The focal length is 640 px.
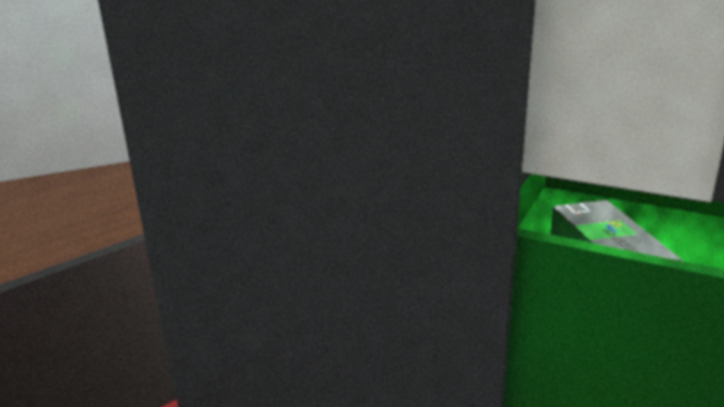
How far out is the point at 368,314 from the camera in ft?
1.21

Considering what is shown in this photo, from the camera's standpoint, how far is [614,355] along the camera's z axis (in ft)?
1.03

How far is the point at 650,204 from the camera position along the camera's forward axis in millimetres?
582

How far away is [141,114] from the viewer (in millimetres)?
392

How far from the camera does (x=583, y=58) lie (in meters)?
0.27

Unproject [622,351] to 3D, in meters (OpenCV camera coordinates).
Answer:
(0.128, 0.072, 0.312)

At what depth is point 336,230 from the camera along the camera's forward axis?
35.4 cm

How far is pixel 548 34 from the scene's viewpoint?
27.0 centimetres

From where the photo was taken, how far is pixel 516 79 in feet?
0.89

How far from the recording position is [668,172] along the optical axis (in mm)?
269
